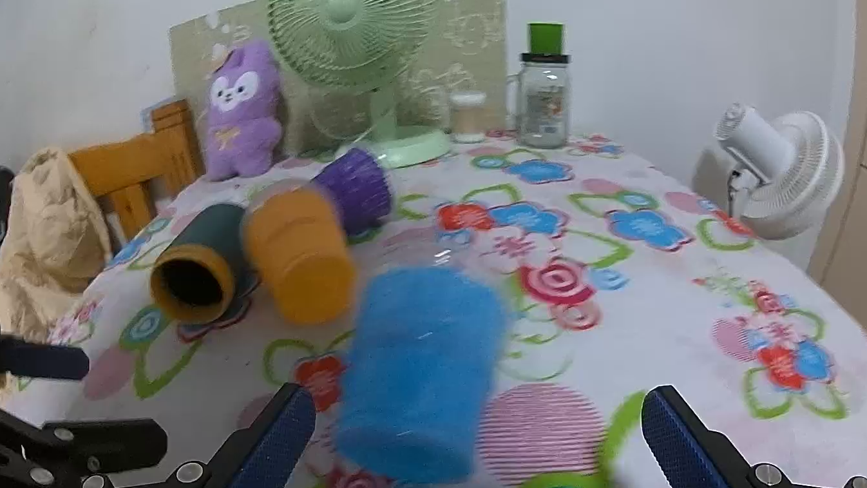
30 millimeters wide hole, the blue cup pass or not
Reply YES or NO.
Answer:
NO
Estimate how far the white fan at (783,169) lies from the blue cup at (422,369) in the physical scene. I need it in mm. Reply in plain English.
Answer:
The vector from the blue cup to the white fan has a length of 783 millimeters.
Between the white fan and the blue cup, which is further from where the shot was taken? Reply in plain English.
Answer:
Of the blue cup and the white fan, the one sitting further away is the white fan.
